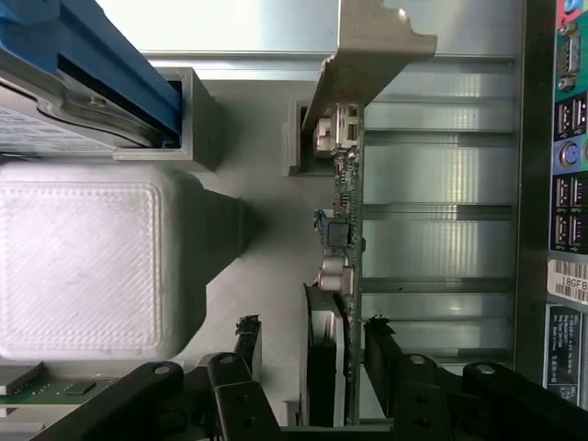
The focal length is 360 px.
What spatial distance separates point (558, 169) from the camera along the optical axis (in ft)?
0.564

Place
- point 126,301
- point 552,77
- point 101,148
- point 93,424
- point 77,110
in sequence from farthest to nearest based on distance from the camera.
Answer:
point 552,77
point 101,148
point 77,110
point 93,424
point 126,301

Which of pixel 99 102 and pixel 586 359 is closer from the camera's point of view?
pixel 99 102

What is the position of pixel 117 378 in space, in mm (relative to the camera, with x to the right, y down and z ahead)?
(-92, 80, 188)

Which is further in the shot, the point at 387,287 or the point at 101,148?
the point at 387,287

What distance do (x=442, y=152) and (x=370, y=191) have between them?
43 millimetres

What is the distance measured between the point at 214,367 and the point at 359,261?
5.2cm

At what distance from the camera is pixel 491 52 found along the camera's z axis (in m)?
0.189

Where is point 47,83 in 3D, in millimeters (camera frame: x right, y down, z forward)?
(-55, -32, 80)

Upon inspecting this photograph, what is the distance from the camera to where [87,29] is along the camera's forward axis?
8.0 cm

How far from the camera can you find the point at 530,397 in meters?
0.084

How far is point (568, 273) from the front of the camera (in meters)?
0.167

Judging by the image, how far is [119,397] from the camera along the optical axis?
3.37 inches

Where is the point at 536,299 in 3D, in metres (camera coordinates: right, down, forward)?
(0.122, 0.037, 0.180)

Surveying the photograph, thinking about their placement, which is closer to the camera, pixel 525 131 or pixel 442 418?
pixel 442 418

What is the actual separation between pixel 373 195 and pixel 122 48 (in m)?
0.135

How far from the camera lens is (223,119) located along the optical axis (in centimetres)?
18.6

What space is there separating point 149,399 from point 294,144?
0.339ft

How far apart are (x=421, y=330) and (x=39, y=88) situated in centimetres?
19.4

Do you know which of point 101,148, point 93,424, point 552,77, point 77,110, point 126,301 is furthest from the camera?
point 552,77

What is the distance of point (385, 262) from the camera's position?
19.6cm

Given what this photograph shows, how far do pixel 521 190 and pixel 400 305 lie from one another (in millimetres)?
84

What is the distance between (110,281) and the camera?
0.049 metres
